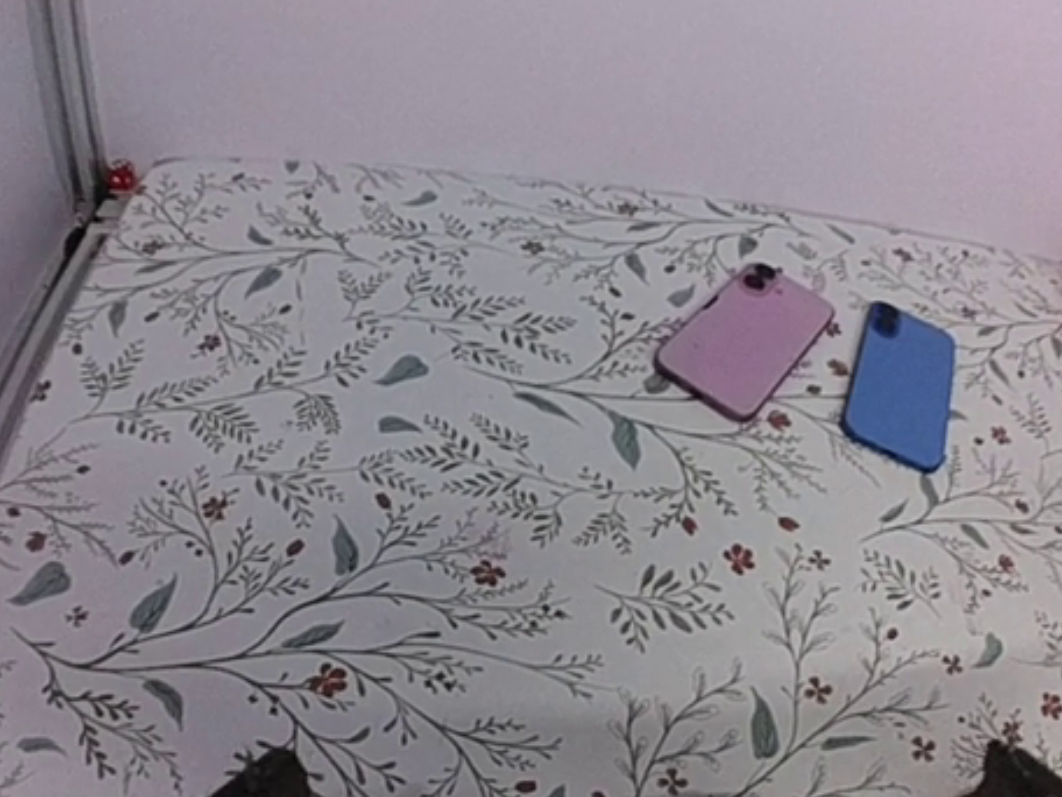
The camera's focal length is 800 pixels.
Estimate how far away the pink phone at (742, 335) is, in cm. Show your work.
Physical size ≈ 7.3 cm
Edge pixels: (703, 303), (787, 373)
Apparent size = √((787 − 703)² + (373 − 303)²) = 109 px
Depth = focal length × physical size ÷ apparent size = 800 × 7.3 ÷ 109 = 53.6 cm
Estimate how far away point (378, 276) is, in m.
0.476
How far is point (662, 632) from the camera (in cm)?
36.2
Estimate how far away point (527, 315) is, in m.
0.483
